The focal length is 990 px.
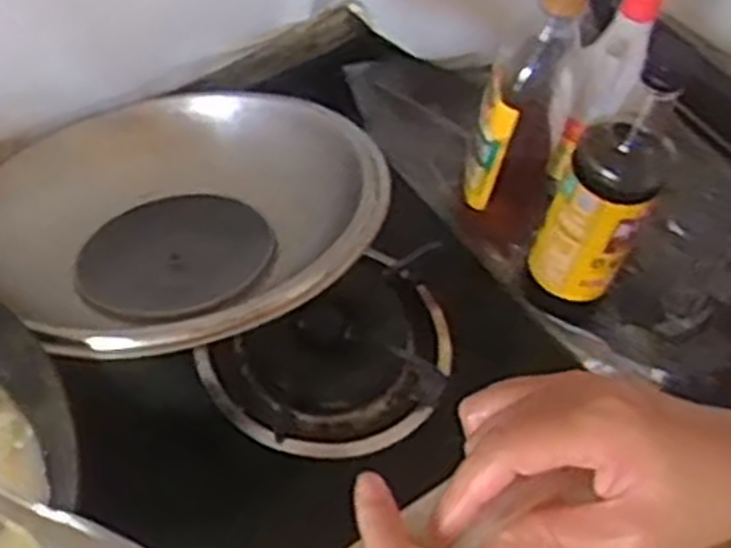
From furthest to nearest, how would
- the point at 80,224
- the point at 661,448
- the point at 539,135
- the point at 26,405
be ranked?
the point at 539,135, the point at 80,224, the point at 26,405, the point at 661,448

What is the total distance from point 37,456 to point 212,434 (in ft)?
0.819

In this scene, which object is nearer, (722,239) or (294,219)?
(294,219)

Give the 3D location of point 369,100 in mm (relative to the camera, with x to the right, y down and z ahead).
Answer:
(3, -168, 970)

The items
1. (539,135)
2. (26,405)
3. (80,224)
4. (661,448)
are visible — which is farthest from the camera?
(539,135)

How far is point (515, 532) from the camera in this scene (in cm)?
37.2

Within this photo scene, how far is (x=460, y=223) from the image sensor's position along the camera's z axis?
938 millimetres

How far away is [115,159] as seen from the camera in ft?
2.700

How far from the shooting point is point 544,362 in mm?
864

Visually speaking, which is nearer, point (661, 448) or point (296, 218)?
point (661, 448)

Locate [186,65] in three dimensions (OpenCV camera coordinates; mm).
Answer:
(-162, -189, 890)

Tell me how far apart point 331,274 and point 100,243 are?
0.752ft

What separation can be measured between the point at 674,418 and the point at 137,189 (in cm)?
55.7

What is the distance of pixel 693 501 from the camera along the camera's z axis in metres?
0.367

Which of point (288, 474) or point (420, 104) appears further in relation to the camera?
point (420, 104)

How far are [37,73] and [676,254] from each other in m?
0.587

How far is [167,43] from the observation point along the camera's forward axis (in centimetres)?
86.8

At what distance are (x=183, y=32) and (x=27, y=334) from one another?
0.351 meters

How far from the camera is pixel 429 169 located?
0.974 metres

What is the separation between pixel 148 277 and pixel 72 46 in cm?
20.9

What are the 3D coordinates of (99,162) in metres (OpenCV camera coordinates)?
(-0.224, -0.094, 0.817)

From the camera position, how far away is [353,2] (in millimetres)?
948

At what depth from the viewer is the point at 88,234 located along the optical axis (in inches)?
31.51
